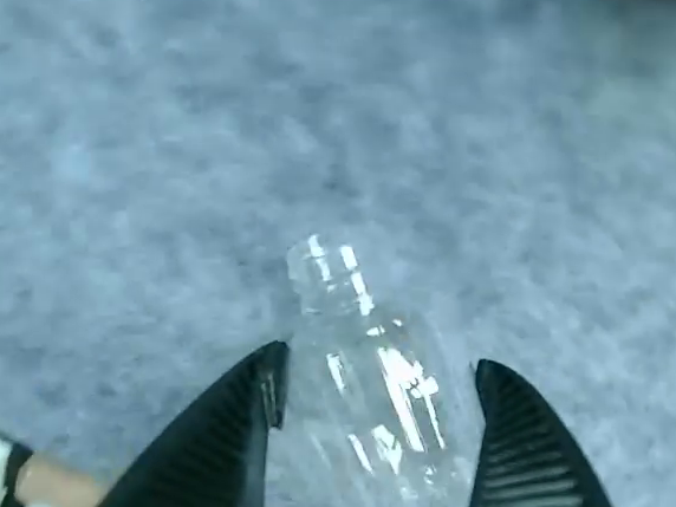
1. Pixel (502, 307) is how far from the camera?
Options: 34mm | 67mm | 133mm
133mm
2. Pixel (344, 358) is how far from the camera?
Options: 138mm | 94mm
138mm
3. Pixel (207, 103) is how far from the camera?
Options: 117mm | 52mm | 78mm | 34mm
117mm
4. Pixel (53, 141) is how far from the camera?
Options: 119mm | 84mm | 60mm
119mm
